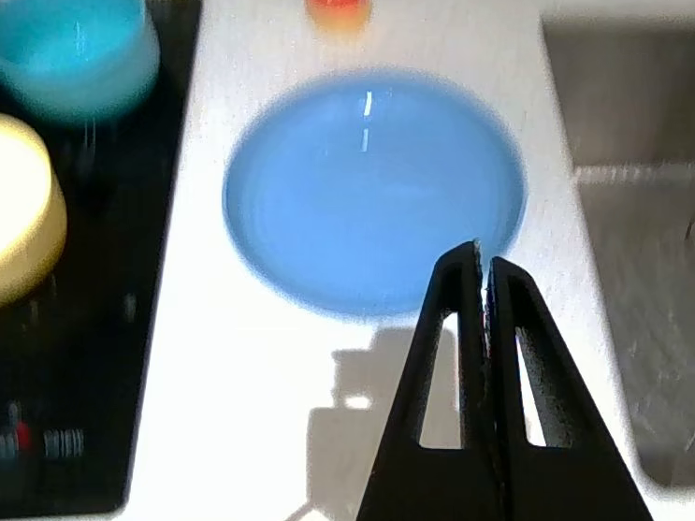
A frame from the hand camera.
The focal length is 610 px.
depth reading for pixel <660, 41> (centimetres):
55.1
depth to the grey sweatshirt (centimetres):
Not in the image
